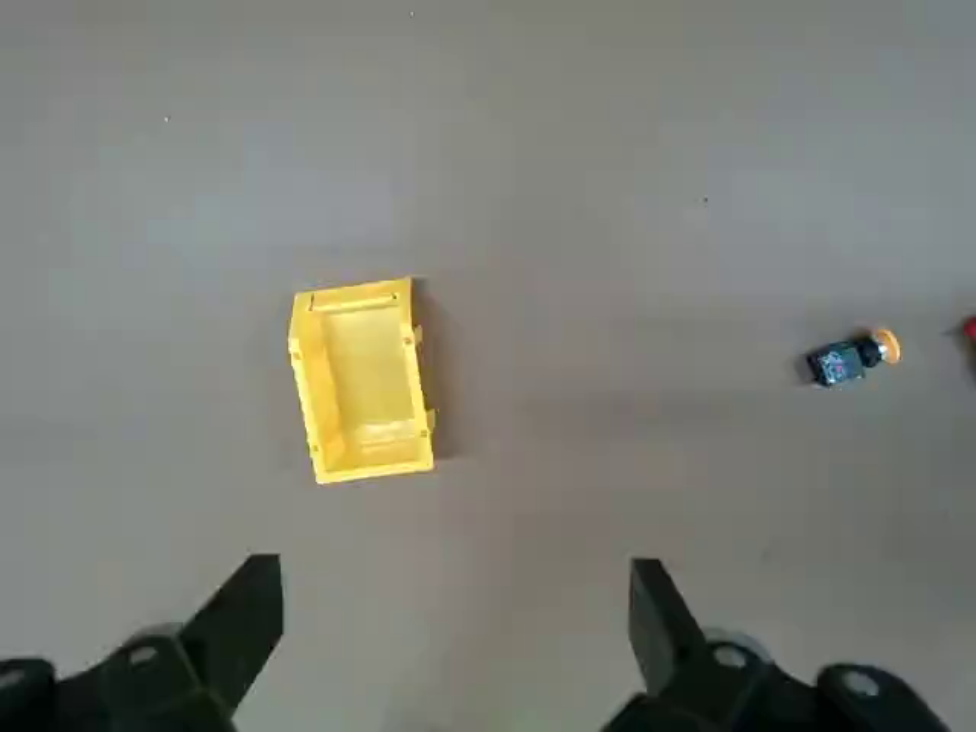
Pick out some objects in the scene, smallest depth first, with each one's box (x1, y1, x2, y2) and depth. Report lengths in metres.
1. small toy figure: [807, 329, 901, 387]; 0.600 m
2. yellow plastic bin: [288, 278, 433, 483]; 0.612 m

